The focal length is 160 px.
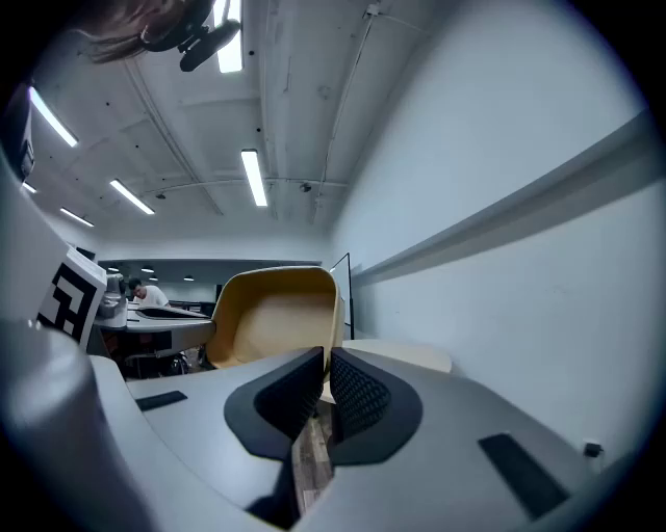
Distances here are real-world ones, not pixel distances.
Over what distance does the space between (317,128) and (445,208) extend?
194.1 cm

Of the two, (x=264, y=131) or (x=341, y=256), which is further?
(x=341, y=256)

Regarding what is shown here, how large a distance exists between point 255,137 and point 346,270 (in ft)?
7.514

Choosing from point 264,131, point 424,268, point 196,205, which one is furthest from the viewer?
point 196,205

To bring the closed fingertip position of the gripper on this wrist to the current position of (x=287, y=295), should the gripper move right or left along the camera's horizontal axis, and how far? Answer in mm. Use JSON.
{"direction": "left", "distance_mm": 46}

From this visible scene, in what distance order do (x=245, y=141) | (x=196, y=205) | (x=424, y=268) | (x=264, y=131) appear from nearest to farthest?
(x=424, y=268) → (x=264, y=131) → (x=245, y=141) → (x=196, y=205)

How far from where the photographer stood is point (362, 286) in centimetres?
227.4

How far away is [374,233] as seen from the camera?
1638 mm

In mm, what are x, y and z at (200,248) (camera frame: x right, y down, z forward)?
(-3135, -433, 3060)

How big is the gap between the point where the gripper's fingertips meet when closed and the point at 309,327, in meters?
0.053

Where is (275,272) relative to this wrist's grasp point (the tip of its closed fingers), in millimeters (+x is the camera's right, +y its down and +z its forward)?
(-56, -47, 61)

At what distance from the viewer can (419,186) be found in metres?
0.969

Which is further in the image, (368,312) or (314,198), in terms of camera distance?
(314,198)

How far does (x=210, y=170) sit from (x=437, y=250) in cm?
349.1

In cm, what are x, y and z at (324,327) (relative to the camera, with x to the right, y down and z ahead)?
(-0.9, 6.2, 15.3)

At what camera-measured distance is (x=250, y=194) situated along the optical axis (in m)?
2.909

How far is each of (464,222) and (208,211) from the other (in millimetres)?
4739

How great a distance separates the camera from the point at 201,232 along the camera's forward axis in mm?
3124

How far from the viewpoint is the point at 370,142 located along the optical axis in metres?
1.631

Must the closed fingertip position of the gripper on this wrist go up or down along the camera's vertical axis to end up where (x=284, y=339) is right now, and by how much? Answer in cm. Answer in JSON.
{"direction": "down", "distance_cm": 2.5}

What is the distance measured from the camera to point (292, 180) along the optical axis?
2.269 meters

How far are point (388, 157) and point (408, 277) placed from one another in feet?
3.886

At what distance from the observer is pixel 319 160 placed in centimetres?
220.1

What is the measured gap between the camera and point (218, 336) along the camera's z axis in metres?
0.169

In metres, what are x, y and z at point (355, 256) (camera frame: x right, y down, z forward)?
(0.315, -0.152, 2.155)

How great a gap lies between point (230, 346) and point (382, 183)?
172.3 cm

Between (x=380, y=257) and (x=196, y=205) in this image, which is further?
(x=196, y=205)
